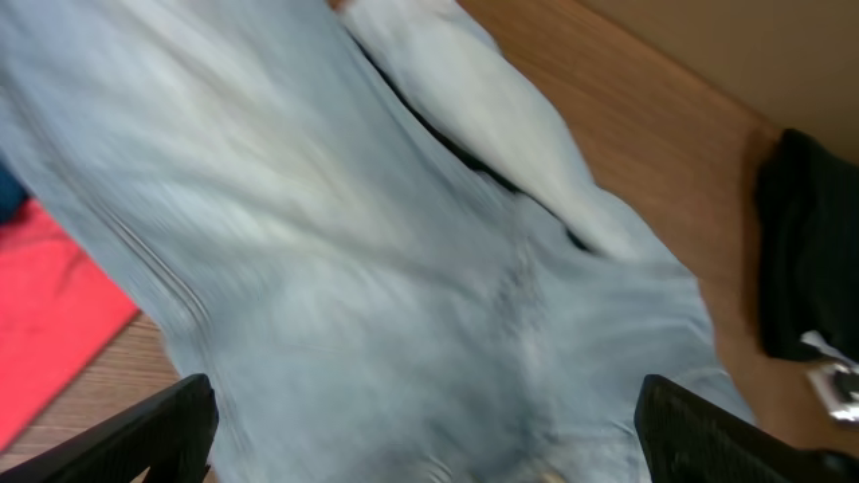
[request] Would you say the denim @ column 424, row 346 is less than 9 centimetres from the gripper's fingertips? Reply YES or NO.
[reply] NO.
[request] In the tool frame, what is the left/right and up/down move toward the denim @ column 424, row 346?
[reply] 0.4 centimetres to the left and 12.2 centimetres down.
